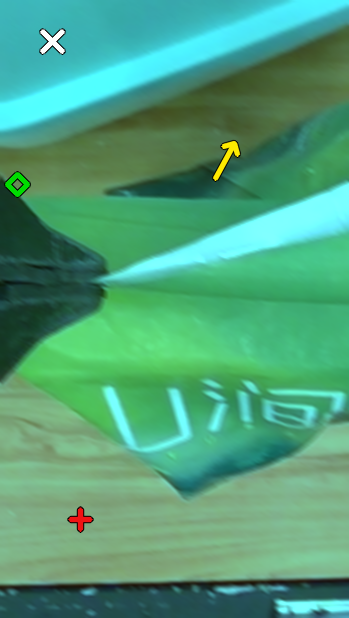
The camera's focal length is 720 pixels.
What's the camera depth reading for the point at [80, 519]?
Roughly 40.4 centimeters
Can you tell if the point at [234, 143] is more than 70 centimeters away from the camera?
No
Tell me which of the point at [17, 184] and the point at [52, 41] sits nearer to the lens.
The point at [52, 41]
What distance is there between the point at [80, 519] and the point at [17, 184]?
Roughly 19.5 centimeters
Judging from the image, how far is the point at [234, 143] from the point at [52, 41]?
Roughly 15.8 centimeters
